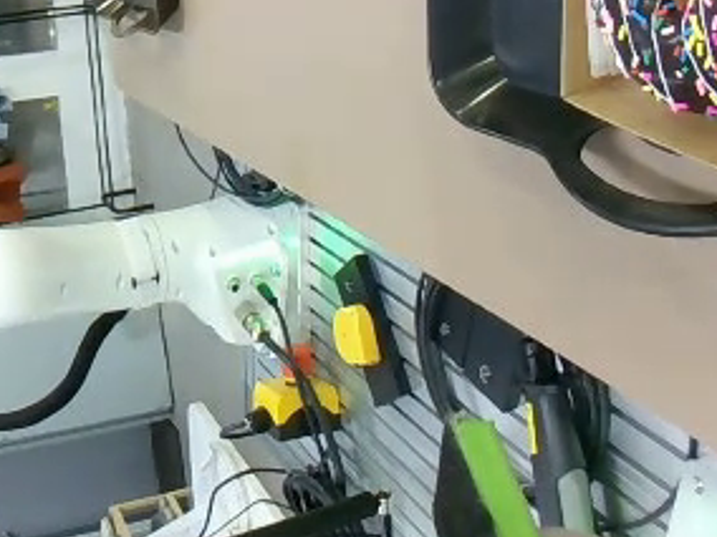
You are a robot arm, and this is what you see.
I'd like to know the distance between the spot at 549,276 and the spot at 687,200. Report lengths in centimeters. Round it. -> They're about 12cm apart.
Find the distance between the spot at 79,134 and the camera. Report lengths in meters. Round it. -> That's 4.32m.
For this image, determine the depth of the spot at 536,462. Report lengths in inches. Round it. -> The depth is 26in.
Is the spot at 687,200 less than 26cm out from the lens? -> no
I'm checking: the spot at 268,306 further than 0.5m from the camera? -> yes
